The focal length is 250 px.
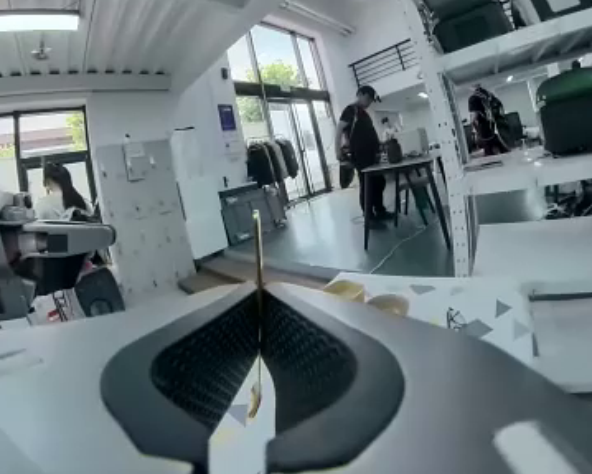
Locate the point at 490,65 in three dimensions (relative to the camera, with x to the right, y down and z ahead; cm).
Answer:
(81.4, -61.7, 71.2)

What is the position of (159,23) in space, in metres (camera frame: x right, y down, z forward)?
(-1.325, -1.988, 1.591)

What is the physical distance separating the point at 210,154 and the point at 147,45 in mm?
1793

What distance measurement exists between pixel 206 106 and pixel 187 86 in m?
0.547

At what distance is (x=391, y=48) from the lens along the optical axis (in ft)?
16.276

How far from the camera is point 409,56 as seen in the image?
4896 mm

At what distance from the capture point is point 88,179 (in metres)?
2.522

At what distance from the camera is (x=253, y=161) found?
394.7cm

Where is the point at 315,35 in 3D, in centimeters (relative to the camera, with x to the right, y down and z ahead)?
(65.7, -517.5, 511.9)

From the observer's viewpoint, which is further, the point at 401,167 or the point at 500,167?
the point at 401,167

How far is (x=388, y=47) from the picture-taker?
5004 millimetres

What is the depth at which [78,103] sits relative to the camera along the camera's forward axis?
215.4 cm

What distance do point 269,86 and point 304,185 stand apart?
7.332ft

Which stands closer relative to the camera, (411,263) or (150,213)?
(411,263)

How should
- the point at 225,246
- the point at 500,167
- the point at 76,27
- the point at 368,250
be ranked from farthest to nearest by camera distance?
the point at 225,246, the point at 368,250, the point at 76,27, the point at 500,167

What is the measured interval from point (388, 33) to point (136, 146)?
20.982 feet

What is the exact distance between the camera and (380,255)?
2122 mm

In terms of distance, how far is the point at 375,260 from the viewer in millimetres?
2065

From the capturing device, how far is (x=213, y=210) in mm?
3102

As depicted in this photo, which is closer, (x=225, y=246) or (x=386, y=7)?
(x=225, y=246)

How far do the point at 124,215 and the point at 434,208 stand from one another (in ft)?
11.567

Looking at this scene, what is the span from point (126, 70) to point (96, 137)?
97.5cm

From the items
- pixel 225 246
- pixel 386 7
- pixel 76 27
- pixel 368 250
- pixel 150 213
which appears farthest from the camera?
pixel 386 7
